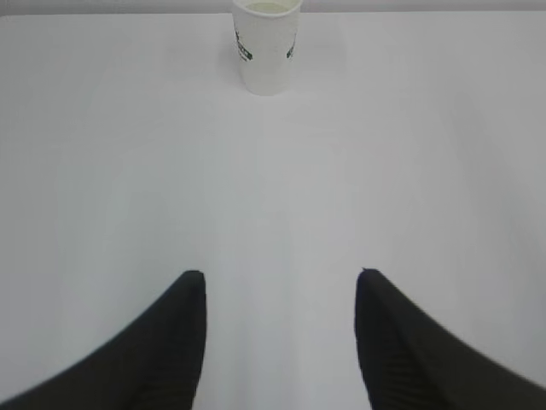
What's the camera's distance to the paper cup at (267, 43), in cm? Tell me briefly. The range from the camera to the paper cup at (267, 43) is 44.4 cm.
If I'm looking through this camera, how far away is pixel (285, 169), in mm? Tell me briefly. Pixel (285, 169) lies at roughly 442 mm from the camera.
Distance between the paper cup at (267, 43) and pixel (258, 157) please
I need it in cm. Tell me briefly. The Euclidean distance from the paper cup at (267, 43) to pixel (258, 157) measures 11.9 cm.
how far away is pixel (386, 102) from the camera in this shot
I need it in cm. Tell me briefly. From the viewpoint of this photo, pixel (386, 102) is 50.7 cm away.
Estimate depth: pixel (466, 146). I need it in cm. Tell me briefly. The z-distance from the camera to pixel (466, 146) is 46.5 cm.
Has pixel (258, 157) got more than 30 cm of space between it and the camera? Yes
